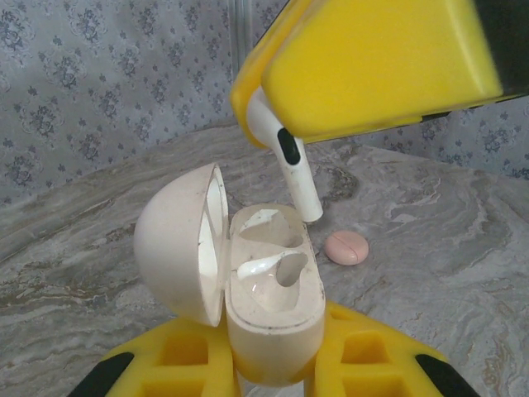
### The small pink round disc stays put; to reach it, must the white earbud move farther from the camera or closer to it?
farther

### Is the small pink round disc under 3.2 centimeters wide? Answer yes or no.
no

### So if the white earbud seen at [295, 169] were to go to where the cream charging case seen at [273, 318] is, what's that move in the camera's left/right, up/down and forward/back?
0.6 centimeters left, 2.9 centimeters down and 1.9 centimeters back

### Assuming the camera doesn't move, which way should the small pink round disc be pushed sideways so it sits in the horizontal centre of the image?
left

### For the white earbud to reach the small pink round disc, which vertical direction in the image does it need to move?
down

